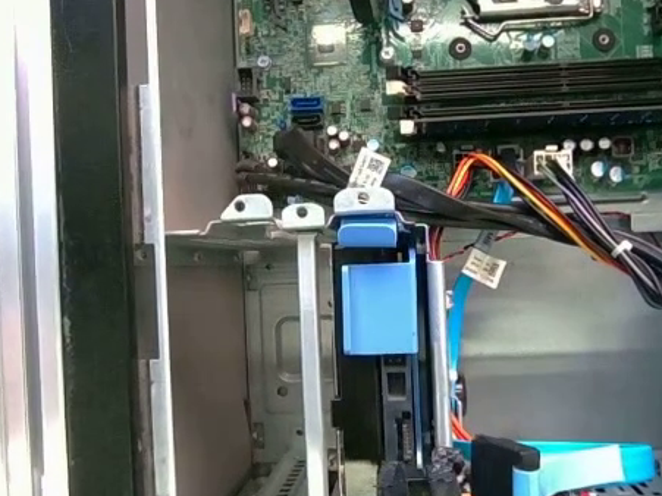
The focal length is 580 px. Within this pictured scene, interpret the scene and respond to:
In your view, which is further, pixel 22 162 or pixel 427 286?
pixel 22 162

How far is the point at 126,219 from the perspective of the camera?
0.161m

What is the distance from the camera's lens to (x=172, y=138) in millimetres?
226

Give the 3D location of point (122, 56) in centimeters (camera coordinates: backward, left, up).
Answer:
(-16.3, 5.6, 5.2)

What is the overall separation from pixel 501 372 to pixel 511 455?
194mm

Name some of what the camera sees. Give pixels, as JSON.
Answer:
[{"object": "blue data cable", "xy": [573, 467]}]

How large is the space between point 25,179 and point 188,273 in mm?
168

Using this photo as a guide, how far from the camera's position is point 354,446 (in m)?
0.172

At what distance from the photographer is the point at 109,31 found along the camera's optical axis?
161 mm

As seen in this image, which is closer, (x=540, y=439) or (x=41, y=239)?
(x=540, y=439)

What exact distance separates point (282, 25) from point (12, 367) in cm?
24.9

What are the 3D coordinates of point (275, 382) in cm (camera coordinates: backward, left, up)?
(-32.4, 3.0, -7.5)

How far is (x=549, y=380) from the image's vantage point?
0.309 meters

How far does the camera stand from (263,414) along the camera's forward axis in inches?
12.74

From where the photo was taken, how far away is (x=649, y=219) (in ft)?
0.971

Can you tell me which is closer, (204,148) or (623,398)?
(204,148)

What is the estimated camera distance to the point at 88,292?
16.0cm

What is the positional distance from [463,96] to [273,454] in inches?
8.57
